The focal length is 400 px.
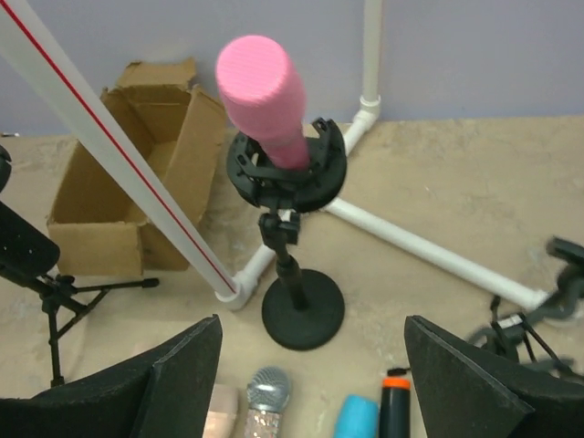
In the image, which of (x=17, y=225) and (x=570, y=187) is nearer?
(x=17, y=225)

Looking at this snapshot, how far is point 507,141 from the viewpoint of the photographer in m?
0.610

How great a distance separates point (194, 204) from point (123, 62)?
301mm

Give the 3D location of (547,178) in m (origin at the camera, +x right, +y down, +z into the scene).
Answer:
(0.384, -0.061, 0.565)

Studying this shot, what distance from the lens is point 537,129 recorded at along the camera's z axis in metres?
0.614

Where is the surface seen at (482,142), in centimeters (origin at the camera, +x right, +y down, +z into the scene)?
(30.7, -12.3, 61.8)

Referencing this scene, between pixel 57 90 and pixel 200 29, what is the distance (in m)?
0.419

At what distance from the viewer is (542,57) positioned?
1.807 feet

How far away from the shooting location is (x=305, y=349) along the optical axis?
0.495m

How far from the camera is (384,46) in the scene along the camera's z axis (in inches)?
22.38

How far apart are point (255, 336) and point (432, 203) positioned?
1.037 ft

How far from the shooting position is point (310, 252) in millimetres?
570

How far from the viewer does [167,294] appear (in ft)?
1.885

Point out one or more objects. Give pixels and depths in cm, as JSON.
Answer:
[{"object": "pink microphone", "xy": [263, 96], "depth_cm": 19.3}, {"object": "round-base stand", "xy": [303, 315], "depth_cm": 50.7}]

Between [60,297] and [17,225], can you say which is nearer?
[17,225]

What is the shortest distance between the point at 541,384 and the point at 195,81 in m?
0.676

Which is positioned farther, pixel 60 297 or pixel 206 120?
pixel 206 120

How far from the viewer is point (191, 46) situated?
0.615 meters
